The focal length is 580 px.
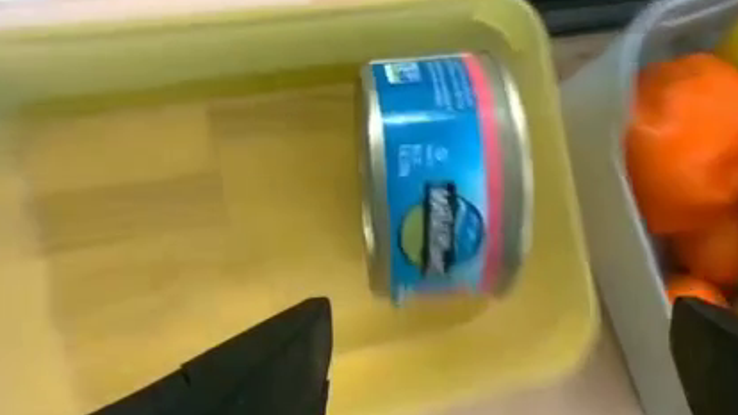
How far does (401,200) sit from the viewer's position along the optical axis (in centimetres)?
15.6

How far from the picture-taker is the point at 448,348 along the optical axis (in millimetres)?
237

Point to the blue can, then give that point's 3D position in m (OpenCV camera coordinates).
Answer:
[444,179], at (0.021, -0.008, 0.154)

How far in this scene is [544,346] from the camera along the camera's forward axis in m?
0.192

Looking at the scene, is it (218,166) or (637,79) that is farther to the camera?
(218,166)

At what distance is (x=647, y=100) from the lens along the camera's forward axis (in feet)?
0.648

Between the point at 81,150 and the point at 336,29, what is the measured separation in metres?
0.103

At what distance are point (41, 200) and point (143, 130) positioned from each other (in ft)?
0.136

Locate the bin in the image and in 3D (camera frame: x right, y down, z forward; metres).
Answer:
(617, 230), at (0.095, 0.009, 0.209)

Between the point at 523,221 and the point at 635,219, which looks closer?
the point at 523,221

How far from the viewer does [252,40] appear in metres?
0.200

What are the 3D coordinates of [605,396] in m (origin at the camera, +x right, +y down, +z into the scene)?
(0.106, 0.085, 0.246)

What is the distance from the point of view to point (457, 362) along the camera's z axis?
0.771ft

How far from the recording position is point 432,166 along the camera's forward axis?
0.506ft

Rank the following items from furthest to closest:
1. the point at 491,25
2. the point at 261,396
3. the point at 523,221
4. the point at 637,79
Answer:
1. the point at 637,79
2. the point at 491,25
3. the point at 523,221
4. the point at 261,396

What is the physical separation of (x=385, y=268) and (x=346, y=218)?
7.1 cm

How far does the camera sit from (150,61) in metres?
0.206

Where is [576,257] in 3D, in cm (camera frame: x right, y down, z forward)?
(6.7, 1.6, 18.0)

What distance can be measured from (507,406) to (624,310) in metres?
0.065
